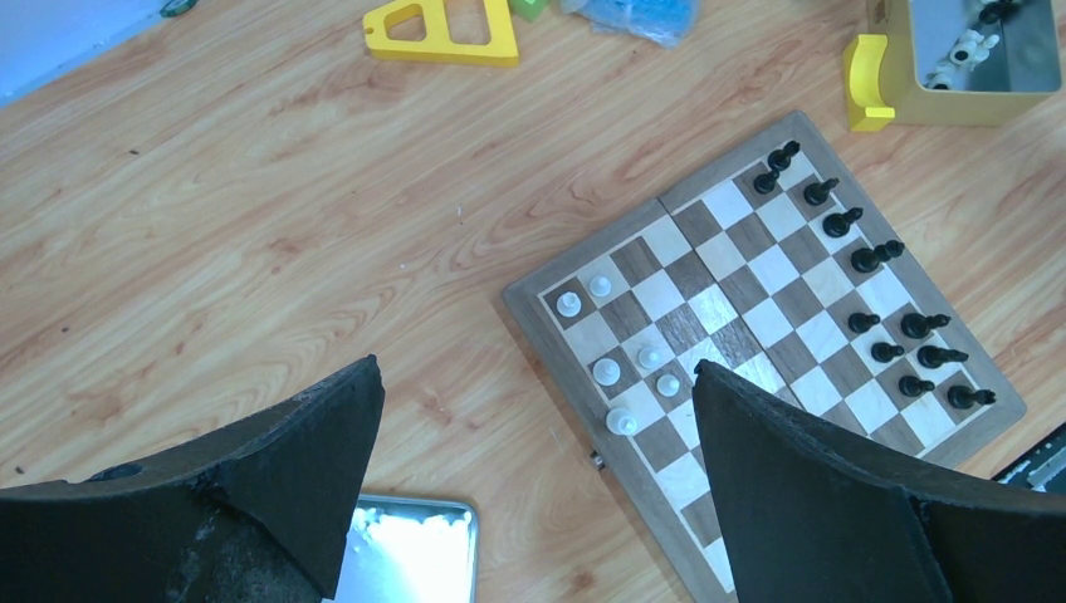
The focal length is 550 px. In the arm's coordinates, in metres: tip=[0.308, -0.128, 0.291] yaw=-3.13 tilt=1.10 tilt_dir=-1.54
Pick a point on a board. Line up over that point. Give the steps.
Board: at (738, 288)
Going straight down, the gripper lands at: (548, 402)
Offset right in the image ≈ 0.144 m
Offset up in the image ≈ 0.086 m
Image right, in the arm's axes = (cos(yaw), sin(yaw)) = (cos(-3.13), sin(-3.13)) = (-1.000, -0.012)
Image up, in the arm's axes = (-sin(yaw), cos(yaw)) = (0.012, -1.000)
Move = offset right × image right + offset up × image up = 0.144 × (-1.000, -0.012) + 0.086 × (0.012, -1.000) = (-0.143, -0.088) m
Goal = tip + move = (0.308, -0.128) + (-0.143, -0.088) = (0.165, -0.216) m
Length of the move = √((-0.143)² + (-0.088)²) = 0.168 m
Already lined up (within 0.02 m)? 0.168 ≥ 0.02, so no
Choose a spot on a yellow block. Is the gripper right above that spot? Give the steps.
Yellow block: at (871, 113)
Going straight down, the gripper lands at: (548, 402)
Offset right in the image ≈ 0.261 m
Offset up in the image ≈ 0.234 m
Image right, in the arm's axes = (cos(yaw), sin(yaw)) = (cos(-3.13), sin(-3.13)) = (-1.000, -0.012)
Image up, in the arm's axes = (-sin(yaw), cos(yaw)) = (0.012, -1.000)
Move = offset right × image right + offset up × image up = 0.261 × (-1.000, -0.012) + 0.234 × (0.012, -1.000) = (-0.258, -0.237) m
Goal = tip + move = (0.308, -0.128) + (-0.258, -0.237) = (0.050, -0.365) m
Length of the move = √((-0.258)² + (-0.237)²) = 0.350 m
Lined up (within 0.02 m)? 0.350 ≥ 0.02, so no
